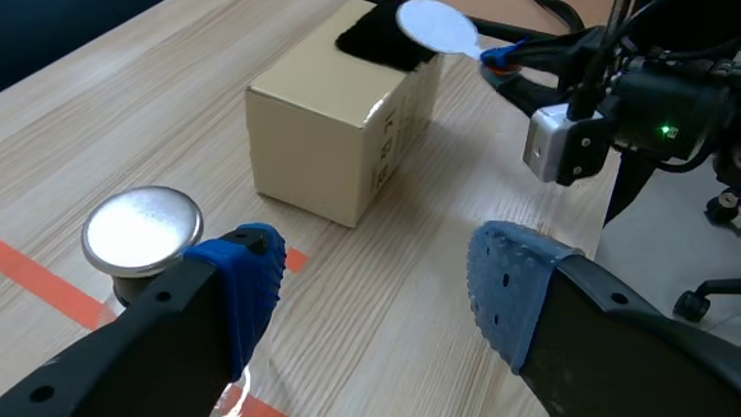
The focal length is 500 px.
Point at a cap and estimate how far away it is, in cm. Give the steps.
Position in the image: (142, 228)
Edge pixels: (99, 269), (180, 192)
Apparent size = sqrt((180 - 99)**2 + (269 - 192)**2) = 112 px
Physical size ~ 4.8 cm
Depth = focal length * physical size / apparent size = 500 * 4.8 / 112 = 21.4 cm
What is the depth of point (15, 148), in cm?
46.3
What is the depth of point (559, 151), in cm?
30.0
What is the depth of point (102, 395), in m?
0.074
